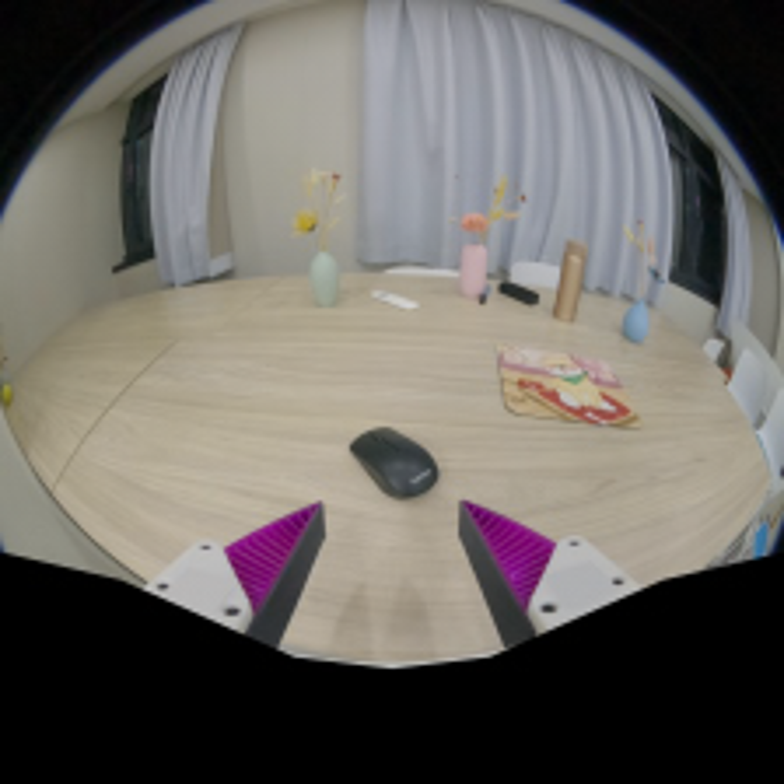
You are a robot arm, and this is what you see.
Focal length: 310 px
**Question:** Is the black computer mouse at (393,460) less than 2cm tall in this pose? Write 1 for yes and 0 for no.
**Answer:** 0

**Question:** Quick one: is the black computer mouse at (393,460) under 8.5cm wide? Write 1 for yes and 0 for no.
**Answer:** 1

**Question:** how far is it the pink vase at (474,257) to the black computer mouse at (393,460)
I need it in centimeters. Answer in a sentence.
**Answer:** That's roughly 61.3cm.

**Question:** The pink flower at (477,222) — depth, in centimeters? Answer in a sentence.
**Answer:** The depth is 62.9cm.

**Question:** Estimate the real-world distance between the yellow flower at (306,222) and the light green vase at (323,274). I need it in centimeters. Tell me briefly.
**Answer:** 13.3cm or so.

